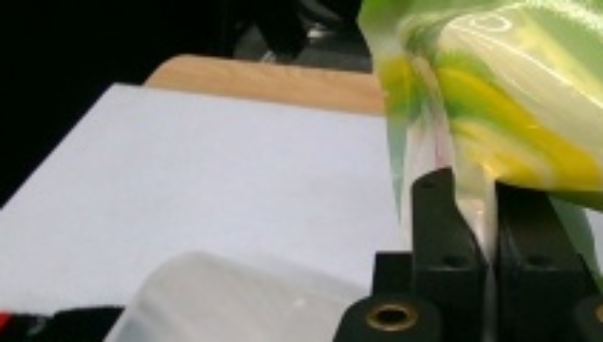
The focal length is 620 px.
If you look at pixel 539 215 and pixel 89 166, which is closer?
pixel 539 215

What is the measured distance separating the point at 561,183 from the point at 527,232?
0.041 feet

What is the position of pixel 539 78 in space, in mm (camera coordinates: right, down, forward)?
(36, -14, 90)

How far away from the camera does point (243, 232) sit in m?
0.429

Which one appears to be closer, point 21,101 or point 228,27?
point 21,101

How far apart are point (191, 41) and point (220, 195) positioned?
1173 millimetres

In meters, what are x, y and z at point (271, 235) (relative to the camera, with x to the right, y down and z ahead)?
(-0.018, 0.042, 0.417)

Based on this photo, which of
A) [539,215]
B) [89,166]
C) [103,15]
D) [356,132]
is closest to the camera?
[539,215]

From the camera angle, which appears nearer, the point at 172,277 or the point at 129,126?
the point at 172,277

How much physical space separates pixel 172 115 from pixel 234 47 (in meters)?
1.078

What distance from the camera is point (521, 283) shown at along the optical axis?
0.073 meters

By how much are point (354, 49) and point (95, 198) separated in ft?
3.819

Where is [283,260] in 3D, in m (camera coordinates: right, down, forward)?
(-0.010, 0.057, 0.399)

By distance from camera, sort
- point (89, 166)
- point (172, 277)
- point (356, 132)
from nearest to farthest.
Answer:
1. point (172, 277)
2. point (356, 132)
3. point (89, 166)

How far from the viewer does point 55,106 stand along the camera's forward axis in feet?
4.155

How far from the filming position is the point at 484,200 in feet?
0.303

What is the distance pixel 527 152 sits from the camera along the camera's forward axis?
0.091 metres

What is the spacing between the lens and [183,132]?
0.530 metres

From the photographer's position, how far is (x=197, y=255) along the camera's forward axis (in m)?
0.298

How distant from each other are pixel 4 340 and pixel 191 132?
0.647 ft

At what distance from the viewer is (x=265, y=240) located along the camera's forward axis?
16.35 inches

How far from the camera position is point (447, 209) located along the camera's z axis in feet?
0.308

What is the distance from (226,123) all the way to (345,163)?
127mm
